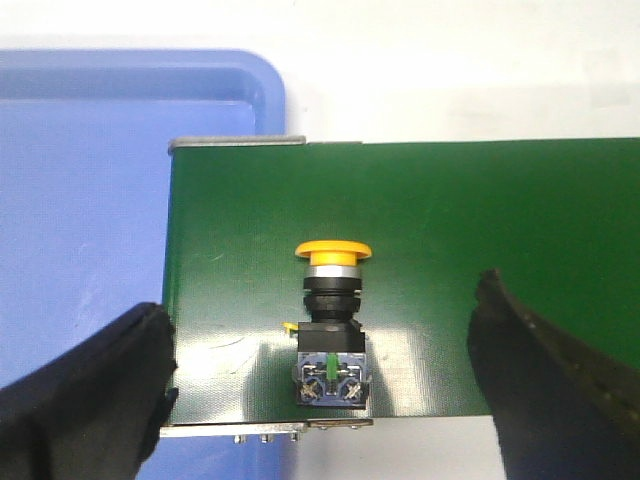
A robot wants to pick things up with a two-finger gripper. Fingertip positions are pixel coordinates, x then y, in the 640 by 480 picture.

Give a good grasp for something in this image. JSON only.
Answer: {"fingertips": [[279, 317], [384, 324]]}

